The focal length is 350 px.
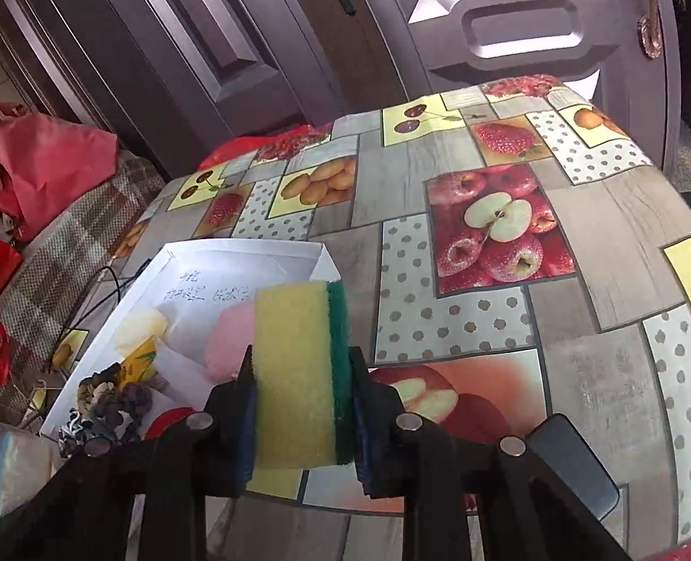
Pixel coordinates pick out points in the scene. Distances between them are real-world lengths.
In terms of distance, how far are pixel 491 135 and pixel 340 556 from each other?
0.451 metres

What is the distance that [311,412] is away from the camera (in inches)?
3.70

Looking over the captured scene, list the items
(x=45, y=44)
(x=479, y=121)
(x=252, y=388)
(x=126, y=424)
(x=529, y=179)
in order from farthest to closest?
(x=45, y=44) → (x=479, y=121) → (x=529, y=179) → (x=126, y=424) → (x=252, y=388)

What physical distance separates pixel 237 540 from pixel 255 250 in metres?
0.271

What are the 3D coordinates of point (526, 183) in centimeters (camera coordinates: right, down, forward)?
(18.8, -9.6, 31.2)

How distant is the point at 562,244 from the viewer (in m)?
0.253

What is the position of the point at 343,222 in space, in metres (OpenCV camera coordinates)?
(-0.001, -0.063, 0.380)

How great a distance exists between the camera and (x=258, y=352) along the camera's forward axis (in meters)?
0.104

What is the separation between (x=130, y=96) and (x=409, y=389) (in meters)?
0.913

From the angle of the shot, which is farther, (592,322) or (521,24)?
(521,24)

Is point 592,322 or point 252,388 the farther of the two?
point 592,322

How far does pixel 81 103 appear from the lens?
622mm

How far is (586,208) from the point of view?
0.859 ft

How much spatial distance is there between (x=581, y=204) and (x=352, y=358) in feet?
0.946

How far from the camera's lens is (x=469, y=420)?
19.8 centimetres

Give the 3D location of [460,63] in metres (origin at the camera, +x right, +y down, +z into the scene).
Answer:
(0.273, -0.480, 0.643)

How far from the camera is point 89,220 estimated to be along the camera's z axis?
583 millimetres

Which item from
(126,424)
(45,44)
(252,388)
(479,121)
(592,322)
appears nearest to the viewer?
(252,388)

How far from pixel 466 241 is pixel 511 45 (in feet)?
2.032

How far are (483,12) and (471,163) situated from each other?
496 millimetres

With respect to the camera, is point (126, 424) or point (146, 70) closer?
point (126, 424)

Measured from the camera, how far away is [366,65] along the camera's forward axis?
0.577 metres

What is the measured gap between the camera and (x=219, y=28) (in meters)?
0.641
